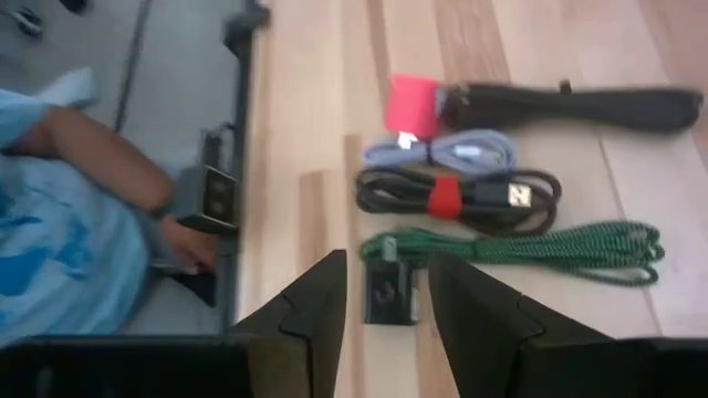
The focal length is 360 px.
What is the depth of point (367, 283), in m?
0.224
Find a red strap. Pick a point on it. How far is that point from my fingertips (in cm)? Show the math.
Where the fingertips would meet: pixel (390, 263), depth ≈ 10.9 cm
Red strap: pixel (446, 195), depth ≈ 22.7 cm
Ahead = object depth - fingertip depth = 22.7 - 10.9 = 11.8 cm
Right of the fingertips ≈ 4.7 cm
Down from the fingertips ≈ -2.3 cm
Distance = sqrt(ahead^2 + right^2 + down^2) = sqrt(11.8^2 + 4.7^2 + (-2.3)^2) = 12.9 cm
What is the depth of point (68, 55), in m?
2.420
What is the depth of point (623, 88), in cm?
22.9
